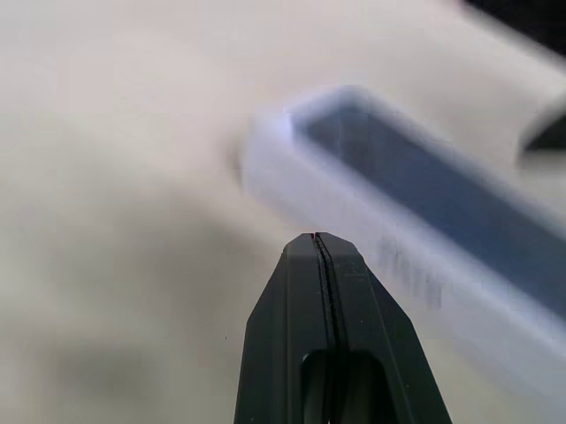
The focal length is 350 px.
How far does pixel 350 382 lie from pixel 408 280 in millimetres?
77

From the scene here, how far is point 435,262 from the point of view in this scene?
123 mm

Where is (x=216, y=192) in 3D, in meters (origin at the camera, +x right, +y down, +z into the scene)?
(-0.030, -0.010, 0.155)

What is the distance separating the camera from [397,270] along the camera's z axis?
5.13 inches

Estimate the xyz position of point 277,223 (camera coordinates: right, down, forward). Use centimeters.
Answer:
(-0.3, 0.4, 15.3)

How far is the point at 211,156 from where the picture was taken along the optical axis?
16.6cm

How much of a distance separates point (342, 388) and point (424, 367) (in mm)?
15

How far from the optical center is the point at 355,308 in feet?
0.21

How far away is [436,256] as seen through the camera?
0.12m

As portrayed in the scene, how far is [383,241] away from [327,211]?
0.03 metres

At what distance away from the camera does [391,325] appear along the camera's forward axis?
6.3cm

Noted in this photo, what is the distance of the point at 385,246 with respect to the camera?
5.10 inches

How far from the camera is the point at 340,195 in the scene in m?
0.14

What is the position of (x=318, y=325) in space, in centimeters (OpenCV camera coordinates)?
(0.6, 2.0, 6.2)

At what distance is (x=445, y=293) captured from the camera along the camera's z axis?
0.13 metres
